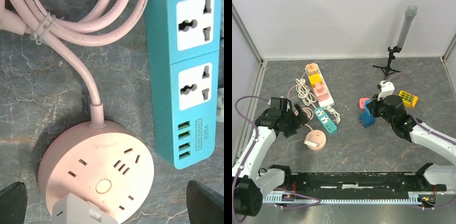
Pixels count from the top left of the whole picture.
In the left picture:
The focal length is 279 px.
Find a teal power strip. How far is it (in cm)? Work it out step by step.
Location: (192, 75)
Opposite edges: (151, 83), (217, 83)
Size in the image = 217 - 151 = 66 px
Real size ≈ 5.6 cm
Distance = focal length * real size / size in the image = 279 * 5.6 / 66 = 23.7 cm
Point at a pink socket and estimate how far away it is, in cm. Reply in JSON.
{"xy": [99, 162], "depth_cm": 22.5}
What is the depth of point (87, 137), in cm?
21.1
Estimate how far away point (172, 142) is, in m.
0.25
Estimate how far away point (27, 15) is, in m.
0.17
